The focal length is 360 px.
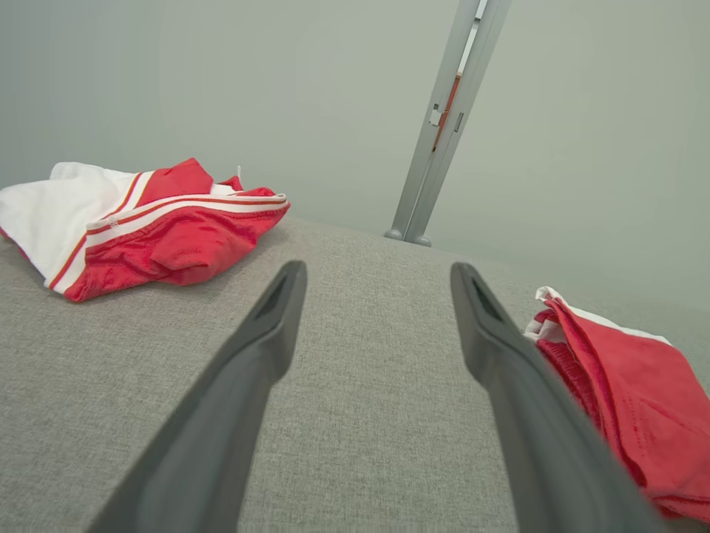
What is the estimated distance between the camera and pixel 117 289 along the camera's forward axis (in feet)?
0.87

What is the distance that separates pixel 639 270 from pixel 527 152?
407 millimetres

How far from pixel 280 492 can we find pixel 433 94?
0.64m

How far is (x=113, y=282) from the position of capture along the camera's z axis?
0.26m

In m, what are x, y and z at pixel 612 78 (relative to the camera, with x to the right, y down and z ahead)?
(0.453, -0.331, 0.596)

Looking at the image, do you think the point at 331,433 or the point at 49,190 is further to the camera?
the point at 49,190

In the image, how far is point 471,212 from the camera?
0.74 m

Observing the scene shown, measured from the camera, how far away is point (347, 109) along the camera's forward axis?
0.65 m

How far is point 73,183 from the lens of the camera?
28.4cm

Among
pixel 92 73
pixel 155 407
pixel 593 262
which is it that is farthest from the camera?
pixel 593 262

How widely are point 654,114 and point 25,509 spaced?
0.92m

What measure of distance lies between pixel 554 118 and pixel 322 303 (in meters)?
0.60

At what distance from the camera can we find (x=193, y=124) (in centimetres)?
67.4

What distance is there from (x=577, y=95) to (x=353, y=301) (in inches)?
23.66

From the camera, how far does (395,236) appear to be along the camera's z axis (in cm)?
77.6

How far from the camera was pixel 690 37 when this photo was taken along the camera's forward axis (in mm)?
554

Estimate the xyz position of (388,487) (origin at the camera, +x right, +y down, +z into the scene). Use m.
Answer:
(0.018, 0.119, 0.195)

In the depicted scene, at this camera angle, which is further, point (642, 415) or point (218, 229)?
point (218, 229)

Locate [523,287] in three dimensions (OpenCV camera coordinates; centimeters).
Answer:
(19.8, 2.4, 41.6)

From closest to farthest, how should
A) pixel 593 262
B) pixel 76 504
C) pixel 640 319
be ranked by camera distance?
1. pixel 76 504
2. pixel 640 319
3. pixel 593 262

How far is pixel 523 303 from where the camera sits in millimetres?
380

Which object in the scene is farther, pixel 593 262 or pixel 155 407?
pixel 593 262

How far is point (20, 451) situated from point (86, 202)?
18.2 cm
